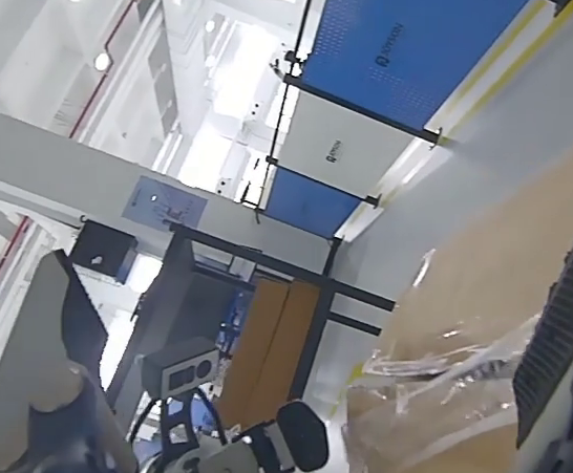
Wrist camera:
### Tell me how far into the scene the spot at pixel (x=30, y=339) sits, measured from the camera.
3.8 in.

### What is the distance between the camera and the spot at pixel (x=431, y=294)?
13.9 in.

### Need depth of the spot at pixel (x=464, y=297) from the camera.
11.2 in.

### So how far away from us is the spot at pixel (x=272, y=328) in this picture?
39.8 in.

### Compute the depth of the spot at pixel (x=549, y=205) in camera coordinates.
9.1 in.

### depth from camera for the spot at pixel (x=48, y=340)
3.7 in.

